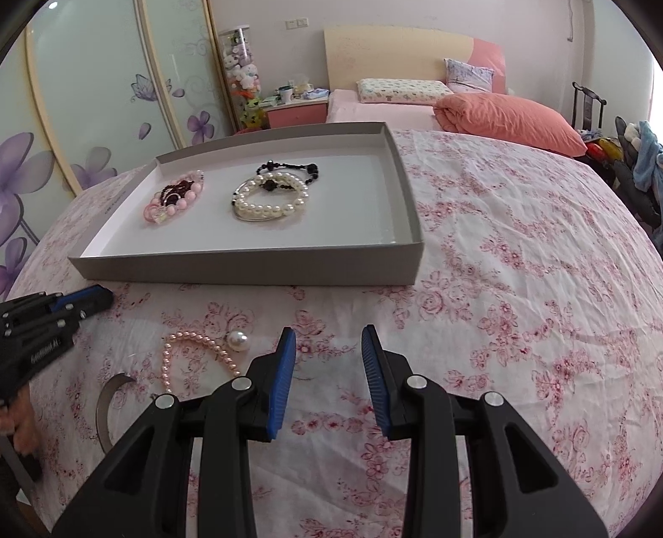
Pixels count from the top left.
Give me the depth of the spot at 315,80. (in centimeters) 170.5 cm
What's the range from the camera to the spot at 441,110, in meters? 1.098 m
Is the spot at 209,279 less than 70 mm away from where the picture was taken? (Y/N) N
